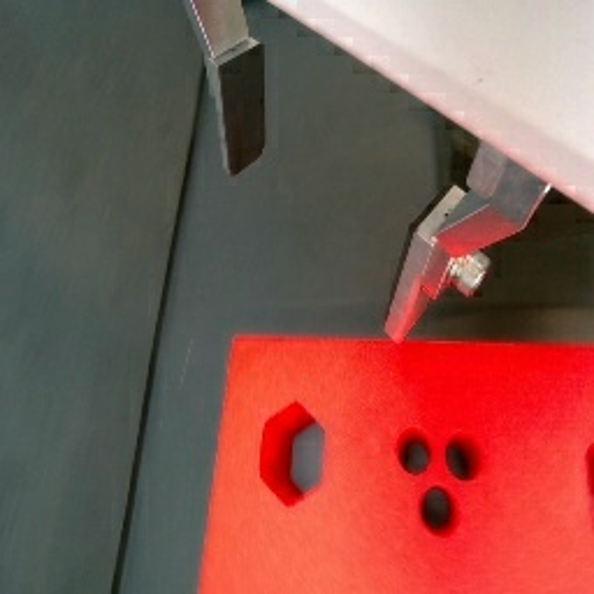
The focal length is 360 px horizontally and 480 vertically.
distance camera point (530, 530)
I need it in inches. 6 inches
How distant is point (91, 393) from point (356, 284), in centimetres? 19 centimetres
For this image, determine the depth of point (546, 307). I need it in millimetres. 205 millimetres
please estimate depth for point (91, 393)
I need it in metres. 0.25 metres
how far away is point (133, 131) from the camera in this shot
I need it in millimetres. 298 millimetres
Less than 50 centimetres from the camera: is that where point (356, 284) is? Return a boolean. true
